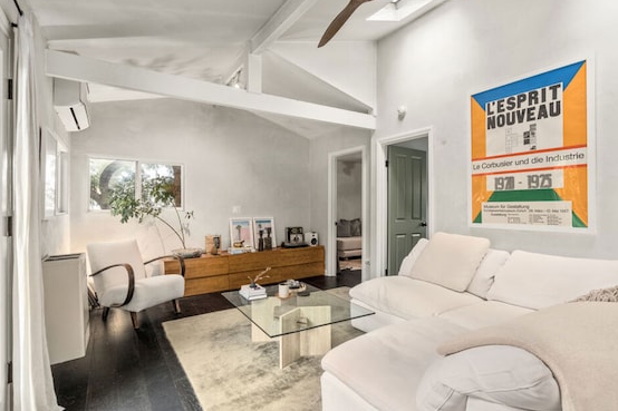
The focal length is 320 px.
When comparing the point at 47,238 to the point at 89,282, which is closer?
the point at 47,238

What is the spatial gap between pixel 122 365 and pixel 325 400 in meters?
1.72

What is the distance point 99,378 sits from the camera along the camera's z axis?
7.48 ft

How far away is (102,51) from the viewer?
3152mm

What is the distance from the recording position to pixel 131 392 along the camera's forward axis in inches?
82.4

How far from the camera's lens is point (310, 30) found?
3.51 m

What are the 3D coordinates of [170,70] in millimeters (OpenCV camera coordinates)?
(-1713, -1669, 3999)

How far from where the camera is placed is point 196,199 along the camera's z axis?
4.86 m

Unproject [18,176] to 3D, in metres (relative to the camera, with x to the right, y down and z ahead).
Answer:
(-1.52, -0.15, 1.72)

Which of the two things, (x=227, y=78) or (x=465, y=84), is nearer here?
(x=465, y=84)

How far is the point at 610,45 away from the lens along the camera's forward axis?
86.9 inches

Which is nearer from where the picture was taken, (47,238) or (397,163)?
(47,238)

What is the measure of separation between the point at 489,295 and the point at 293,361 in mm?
1624

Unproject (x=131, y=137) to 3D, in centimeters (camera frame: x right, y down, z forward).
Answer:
(-238, -91, 435)

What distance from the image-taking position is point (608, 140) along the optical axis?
222 centimetres

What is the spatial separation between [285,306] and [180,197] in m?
2.87

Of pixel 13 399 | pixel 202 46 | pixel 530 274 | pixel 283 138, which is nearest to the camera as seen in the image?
pixel 13 399

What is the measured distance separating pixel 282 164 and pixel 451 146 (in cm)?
310

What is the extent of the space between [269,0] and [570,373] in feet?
10.0

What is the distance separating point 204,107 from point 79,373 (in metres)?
3.70

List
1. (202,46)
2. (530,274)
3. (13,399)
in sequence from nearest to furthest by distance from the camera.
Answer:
(13,399)
(530,274)
(202,46)

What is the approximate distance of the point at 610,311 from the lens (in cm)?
108

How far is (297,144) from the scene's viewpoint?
583cm
